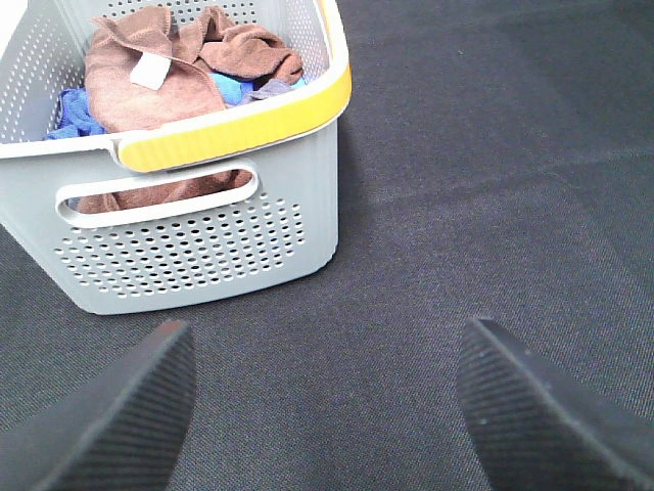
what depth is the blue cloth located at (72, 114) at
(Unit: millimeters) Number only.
479

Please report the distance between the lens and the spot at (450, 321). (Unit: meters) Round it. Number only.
0.40

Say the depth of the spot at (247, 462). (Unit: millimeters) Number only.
345

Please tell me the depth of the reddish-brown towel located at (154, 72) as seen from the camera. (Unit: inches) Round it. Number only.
18

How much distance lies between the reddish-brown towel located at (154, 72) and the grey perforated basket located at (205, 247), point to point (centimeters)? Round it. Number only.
20

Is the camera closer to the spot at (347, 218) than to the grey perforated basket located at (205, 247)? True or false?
False

